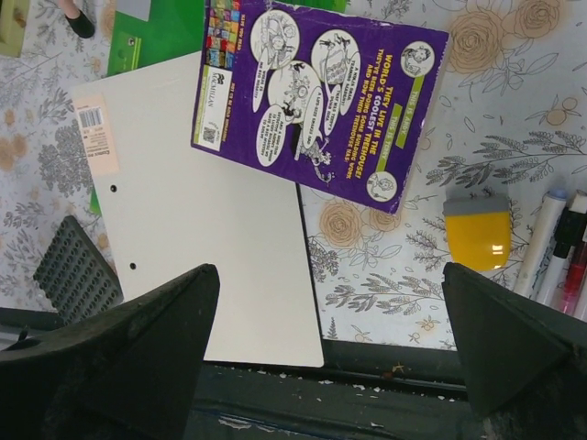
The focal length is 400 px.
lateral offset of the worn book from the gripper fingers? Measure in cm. 1.0 to the left
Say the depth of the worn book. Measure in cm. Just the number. 30.1
